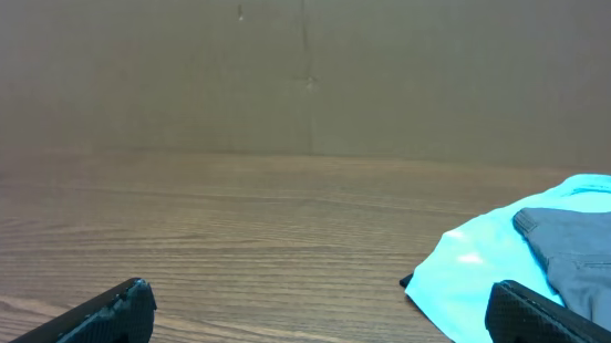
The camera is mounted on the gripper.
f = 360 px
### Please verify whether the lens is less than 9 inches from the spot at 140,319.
yes

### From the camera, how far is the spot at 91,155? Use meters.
0.685 meters

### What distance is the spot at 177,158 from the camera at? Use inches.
26.0 inches

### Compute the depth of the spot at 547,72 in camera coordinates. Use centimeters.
50.8 centimeters

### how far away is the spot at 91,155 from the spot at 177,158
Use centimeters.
17.2 centimeters

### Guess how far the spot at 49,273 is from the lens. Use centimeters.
39.0 centimeters

